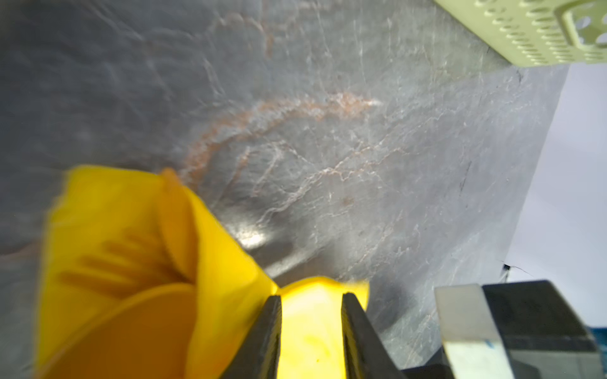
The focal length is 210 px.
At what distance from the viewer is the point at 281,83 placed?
0.283 ft

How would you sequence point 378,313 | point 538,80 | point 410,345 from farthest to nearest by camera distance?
1. point 538,80
2. point 410,345
3. point 378,313

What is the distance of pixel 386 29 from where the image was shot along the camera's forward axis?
4.35 inches

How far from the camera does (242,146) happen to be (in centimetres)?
8.3

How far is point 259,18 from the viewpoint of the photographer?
0.249ft

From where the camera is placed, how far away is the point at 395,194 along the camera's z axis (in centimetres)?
15.2

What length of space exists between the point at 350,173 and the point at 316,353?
9.9 centimetres

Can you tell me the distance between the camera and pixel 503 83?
0.712ft

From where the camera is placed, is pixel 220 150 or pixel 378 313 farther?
pixel 378 313

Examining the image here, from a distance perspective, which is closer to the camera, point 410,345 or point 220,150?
point 220,150

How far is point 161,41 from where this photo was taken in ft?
0.206

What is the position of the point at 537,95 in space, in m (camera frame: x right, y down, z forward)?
(0.322, -0.119, 0.297)

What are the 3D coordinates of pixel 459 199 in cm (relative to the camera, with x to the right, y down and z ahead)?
(15.9, 1.3, 22.2)

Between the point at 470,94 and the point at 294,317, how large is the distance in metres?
0.211

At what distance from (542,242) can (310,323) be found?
2.003 feet

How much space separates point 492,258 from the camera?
381mm

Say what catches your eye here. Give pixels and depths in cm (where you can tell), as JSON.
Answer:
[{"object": "pale green perforated basket", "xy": [541, 32], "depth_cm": 13.8}, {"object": "round spoon bowl", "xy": [131, 331]}]

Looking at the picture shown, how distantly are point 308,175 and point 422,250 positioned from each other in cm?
15.8
